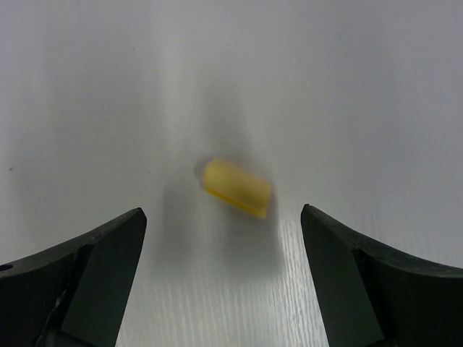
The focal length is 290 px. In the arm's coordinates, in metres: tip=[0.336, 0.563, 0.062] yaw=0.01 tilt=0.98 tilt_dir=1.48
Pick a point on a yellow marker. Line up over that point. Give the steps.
Yellow marker: pixel (244, 191)
Where the gripper would land: (219, 211)
Error right in the image ≈ 0.013 m
Error up in the image ≈ 0.011 m
Image right, in the arm's axes = (cos(yaw), sin(yaw)) = (cos(0.01), sin(0.01)) = (1.000, 0.010)
Image up, in the arm's axes = (-sin(yaw), cos(yaw)) = (-0.010, 1.000)
Move = error right × image right + error up × image up = 0.013 × (1.000, 0.010) + 0.011 × (-0.010, 1.000) = (0.013, 0.011) m
Goal = tip + move = (0.336, 0.563) + (0.013, 0.011) = (0.349, 0.574) m
Distance to move = √(0.013² + 0.011²) = 0.017 m
Lined up already (within 0.02 m)? 0.017 < 0.02, so yes
